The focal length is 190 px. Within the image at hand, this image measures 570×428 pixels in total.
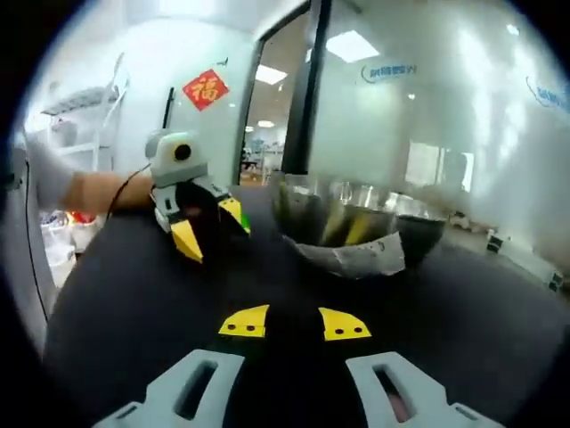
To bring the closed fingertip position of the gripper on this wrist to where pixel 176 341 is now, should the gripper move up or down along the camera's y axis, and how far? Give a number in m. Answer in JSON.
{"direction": "down", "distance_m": 0.020}

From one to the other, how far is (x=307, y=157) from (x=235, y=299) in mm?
863

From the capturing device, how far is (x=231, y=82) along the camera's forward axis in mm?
1372

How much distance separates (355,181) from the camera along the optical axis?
69.0cm

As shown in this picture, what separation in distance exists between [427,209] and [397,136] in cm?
45.6

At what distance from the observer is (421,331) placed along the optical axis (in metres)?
0.110

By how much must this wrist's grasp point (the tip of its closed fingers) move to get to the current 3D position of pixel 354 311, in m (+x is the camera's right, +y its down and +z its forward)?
(0.038, 0.019, 0.003)

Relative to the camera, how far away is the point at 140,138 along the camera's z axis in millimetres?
1194

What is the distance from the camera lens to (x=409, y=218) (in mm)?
101

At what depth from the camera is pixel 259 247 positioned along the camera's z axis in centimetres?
22.8

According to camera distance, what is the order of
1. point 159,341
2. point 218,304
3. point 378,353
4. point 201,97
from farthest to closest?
point 201,97 > point 218,304 > point 159,341 > point 378,353

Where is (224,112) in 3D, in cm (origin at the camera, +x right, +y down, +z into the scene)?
(-62.5, -97.6, 146.5)

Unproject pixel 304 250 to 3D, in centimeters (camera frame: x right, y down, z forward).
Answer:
(1.0, 2.6, 15.1)

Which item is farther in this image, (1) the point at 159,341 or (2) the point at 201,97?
(2) the point at 201,97

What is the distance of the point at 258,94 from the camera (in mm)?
1531

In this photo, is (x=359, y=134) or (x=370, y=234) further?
(x=359, y=134)

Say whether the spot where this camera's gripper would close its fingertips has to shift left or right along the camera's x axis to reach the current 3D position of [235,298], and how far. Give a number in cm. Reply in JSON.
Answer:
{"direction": "left", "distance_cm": 5.6}

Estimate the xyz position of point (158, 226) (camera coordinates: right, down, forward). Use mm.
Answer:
(-202, 12, 230)

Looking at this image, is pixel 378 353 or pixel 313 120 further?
pixel 313 120

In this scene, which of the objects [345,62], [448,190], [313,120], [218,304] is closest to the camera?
[218,304]

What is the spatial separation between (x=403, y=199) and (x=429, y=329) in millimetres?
169

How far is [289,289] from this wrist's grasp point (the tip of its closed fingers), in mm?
34

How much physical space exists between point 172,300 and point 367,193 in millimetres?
255

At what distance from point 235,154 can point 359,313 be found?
1778 millimetres

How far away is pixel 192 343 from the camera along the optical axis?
0.274 feet

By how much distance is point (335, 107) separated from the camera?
2.336ft

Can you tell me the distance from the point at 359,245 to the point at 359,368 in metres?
0.080
